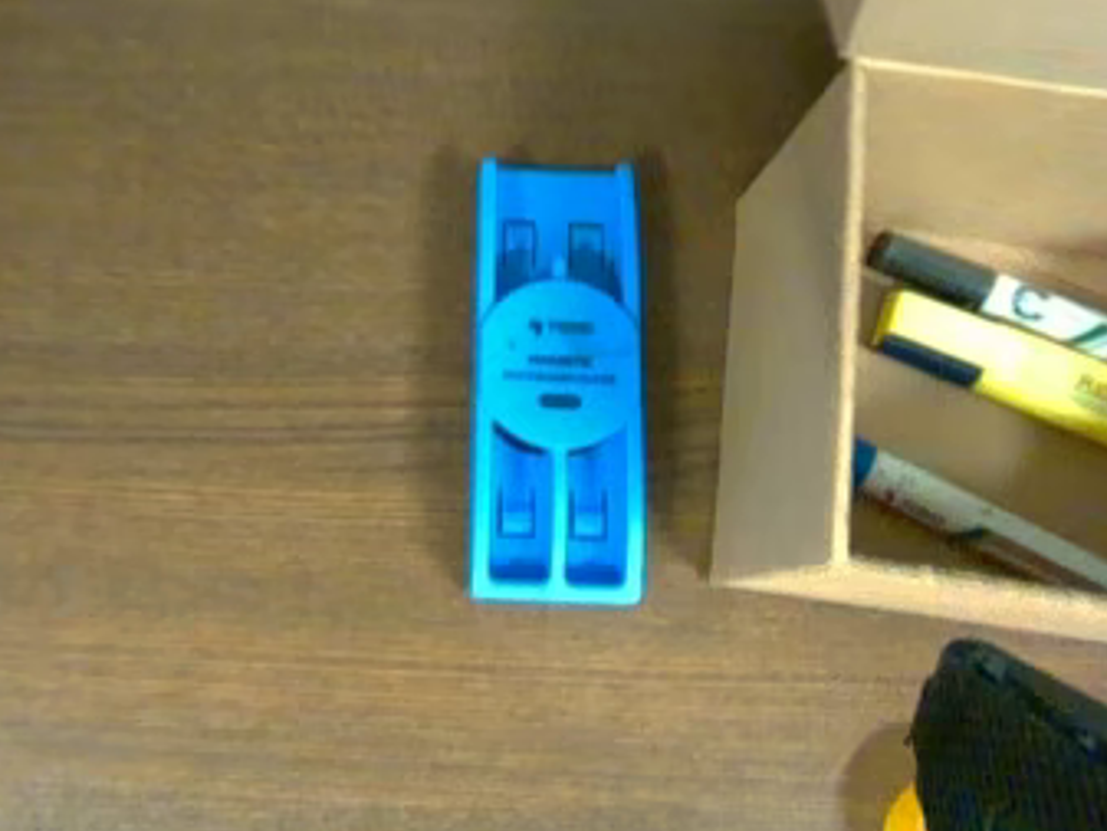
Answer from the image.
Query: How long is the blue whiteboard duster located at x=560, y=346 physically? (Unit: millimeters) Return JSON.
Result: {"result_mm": 147}
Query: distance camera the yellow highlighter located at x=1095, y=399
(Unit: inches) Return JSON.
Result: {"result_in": 13.7}
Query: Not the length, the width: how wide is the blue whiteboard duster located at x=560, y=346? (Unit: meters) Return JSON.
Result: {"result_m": 0.053}
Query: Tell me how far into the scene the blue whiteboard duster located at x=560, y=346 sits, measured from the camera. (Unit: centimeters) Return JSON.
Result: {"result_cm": 34.0}
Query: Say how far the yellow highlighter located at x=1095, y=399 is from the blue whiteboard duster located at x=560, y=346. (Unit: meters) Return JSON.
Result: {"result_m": 0.178}
